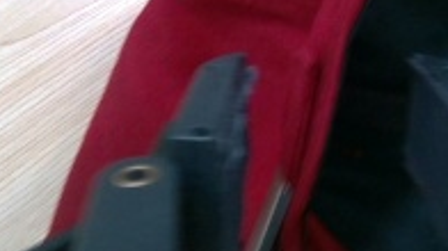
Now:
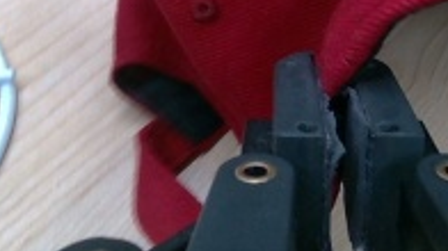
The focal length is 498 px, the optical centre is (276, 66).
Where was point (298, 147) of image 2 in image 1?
on the gripper
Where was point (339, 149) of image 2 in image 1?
on the gripper
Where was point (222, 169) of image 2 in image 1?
on the gripper
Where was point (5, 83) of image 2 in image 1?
out of view
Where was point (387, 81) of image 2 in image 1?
on the gripper
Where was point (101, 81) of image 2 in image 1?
out of view
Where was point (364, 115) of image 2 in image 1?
on the gripper
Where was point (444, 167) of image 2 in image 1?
on the gripper
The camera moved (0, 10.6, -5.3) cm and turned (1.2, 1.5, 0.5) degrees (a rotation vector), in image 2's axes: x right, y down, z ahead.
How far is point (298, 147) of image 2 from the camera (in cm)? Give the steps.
Same point in image 1: it moves with the camera, so can't triangulate
Estimated depth ≈ 7.9 cm
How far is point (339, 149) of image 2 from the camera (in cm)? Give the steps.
Same point in image 1: it moves with the camera, so can't triangulate
Estimated depth ≈ 9.1 cm
